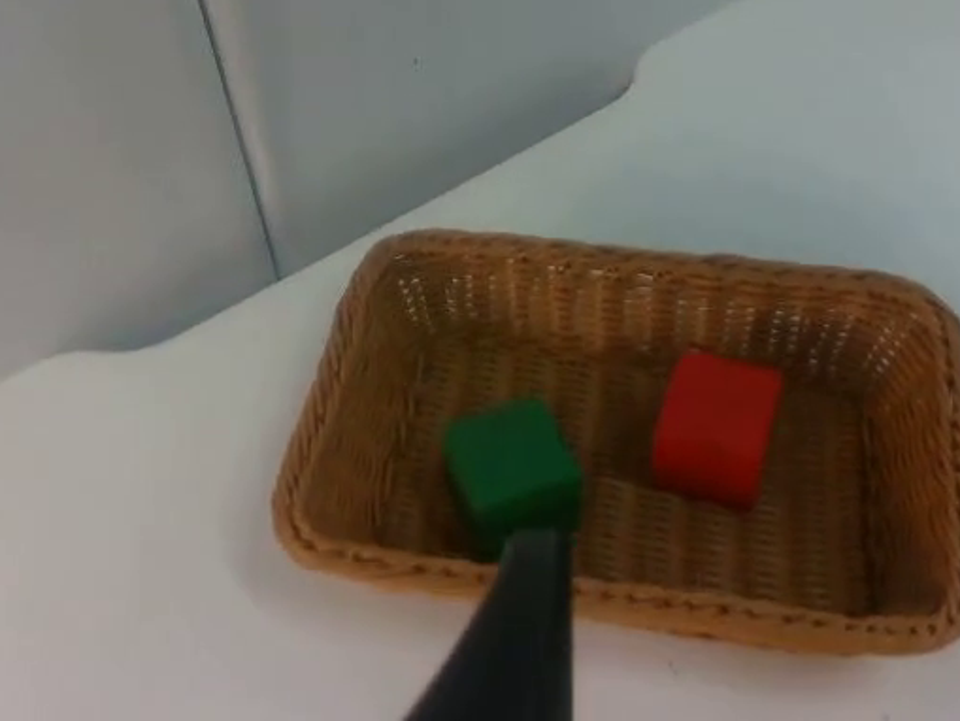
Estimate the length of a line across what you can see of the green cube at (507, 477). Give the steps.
Actual span ≈ 5.3 cm
Edges: (458, 494), (572, 456)
Apparent span = sqrt((572 - 458)^2 + (494 - 456)^2) = 120 px
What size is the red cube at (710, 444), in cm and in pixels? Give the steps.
Actual span ≈ 6.6 cm
Edges: (698, 497), (730, 359)
Apparent span = sqrt((730 - 698)^2 + (497 - 359)^2) = 142 px
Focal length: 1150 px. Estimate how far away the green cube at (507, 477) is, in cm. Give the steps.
Distance = focal length * actual span / apparent span = 1150 * 5.3 / 120 = 50.8 cm
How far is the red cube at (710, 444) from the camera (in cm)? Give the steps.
Distance = focal length * actual span / apparent span = 1150 * 6.6 / 142 = 53.5 cm
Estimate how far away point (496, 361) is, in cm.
60.7
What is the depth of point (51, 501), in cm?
56.8
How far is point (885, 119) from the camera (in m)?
0.742
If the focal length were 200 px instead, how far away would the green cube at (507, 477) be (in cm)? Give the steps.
Distance = focal length * actual span / apparent span = 200 * 5.3 / 120 = 8.8 cm
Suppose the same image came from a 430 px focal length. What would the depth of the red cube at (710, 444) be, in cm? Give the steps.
Distance = focal length * actual span / apparent span = 430 * 6.6 / 142 = 20.0 cm
